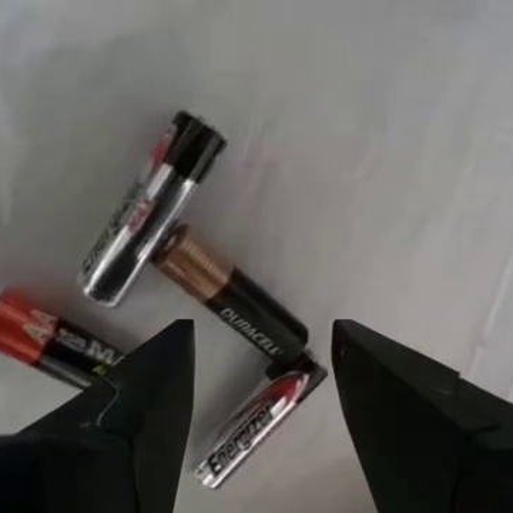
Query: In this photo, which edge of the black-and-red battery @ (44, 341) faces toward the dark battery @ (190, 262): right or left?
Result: Right
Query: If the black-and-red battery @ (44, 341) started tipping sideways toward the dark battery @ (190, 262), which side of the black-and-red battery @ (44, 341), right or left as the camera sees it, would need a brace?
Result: Right
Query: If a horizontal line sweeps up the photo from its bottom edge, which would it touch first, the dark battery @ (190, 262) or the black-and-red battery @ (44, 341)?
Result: The black-and-red battery
